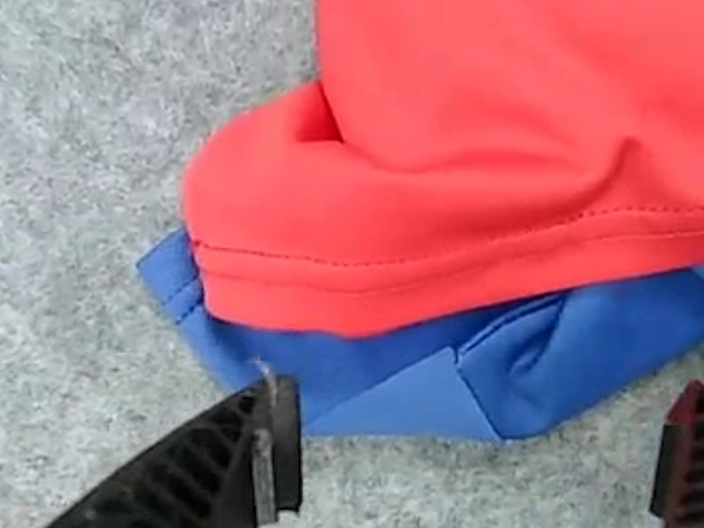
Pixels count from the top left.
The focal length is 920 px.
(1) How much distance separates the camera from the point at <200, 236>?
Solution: 22.0 cm
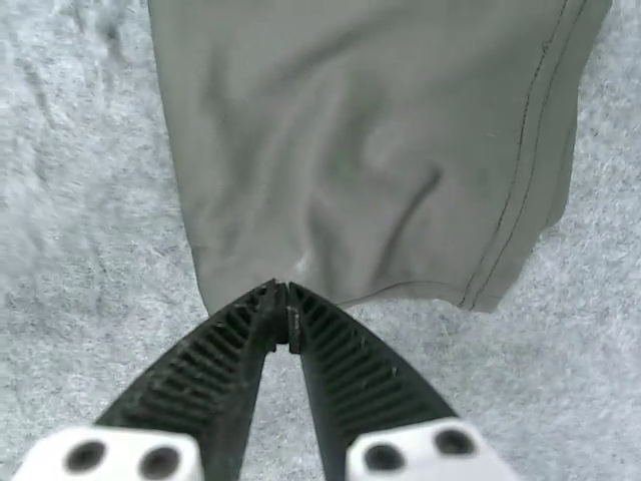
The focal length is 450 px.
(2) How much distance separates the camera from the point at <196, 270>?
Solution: 22.3 cm
